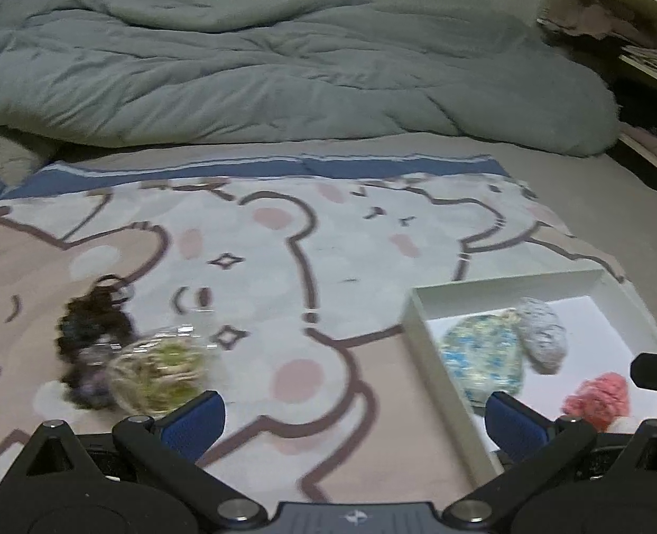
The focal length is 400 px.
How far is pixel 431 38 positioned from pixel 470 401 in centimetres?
99.8

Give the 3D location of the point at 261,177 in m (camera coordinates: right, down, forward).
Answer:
(-0.092, -0.124, 0.533)

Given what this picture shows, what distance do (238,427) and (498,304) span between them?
0.305 metres

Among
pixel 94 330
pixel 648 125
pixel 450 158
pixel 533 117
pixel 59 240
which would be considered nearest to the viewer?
pixel 94 330

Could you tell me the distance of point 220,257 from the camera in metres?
0.422

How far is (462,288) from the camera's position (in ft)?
1.266

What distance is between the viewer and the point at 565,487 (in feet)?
0.183

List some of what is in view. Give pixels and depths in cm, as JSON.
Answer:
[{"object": "bear-print blanket", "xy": [271, 245], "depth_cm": 44.8}, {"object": "dark charm", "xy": [91, 330], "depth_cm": 26.0}, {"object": "rumpled grey duvet", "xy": [260, 76], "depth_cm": 68.0}]

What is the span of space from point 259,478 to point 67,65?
0.679 metres

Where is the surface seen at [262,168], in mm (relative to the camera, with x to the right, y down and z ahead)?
(-100, -149, 581)

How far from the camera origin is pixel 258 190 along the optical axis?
0.519 m

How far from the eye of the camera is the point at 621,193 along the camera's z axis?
0.840 metres

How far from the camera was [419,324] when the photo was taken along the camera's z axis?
0.345 m

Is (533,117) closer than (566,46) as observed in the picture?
Yes

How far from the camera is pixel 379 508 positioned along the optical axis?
0.191 feet

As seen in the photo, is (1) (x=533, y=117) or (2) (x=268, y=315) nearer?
(2) (x=268, y=315)

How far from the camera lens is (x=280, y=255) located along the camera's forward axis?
0.439 m

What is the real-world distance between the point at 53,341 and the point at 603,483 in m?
0.408
